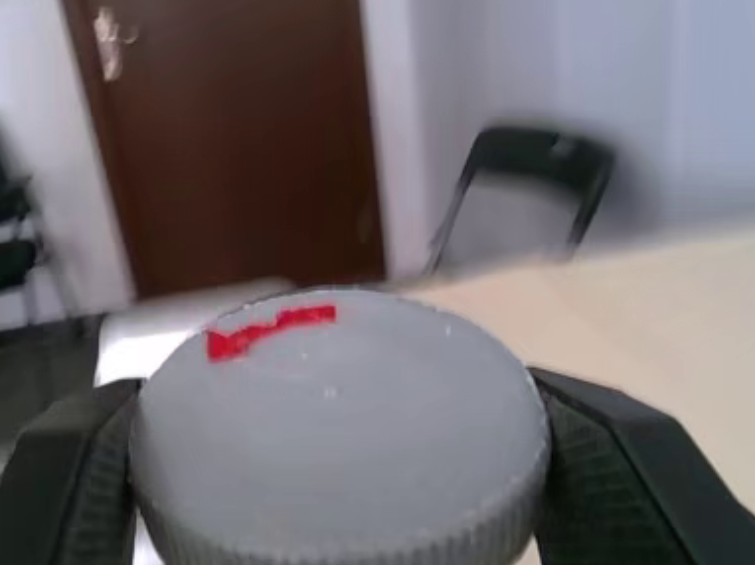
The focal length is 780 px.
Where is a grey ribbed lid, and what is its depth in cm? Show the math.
Position in the image: (340, 471)
Edge pixels: (131, 457), (546, 457)
Span in pixels = 546 - 131 = 415 px
Actual span ≈ 4.7 cm
Distance = focal length * actual span / span in pixels = 780 * 4.7 / 415 = 8.8 cm
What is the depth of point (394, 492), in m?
0.080
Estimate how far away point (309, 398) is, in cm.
9.4
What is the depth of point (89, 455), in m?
0.078
